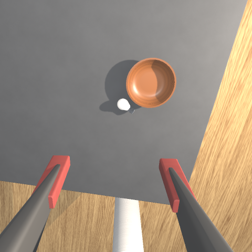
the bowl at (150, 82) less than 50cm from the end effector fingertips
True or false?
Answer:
true
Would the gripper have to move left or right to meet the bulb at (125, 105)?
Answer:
right
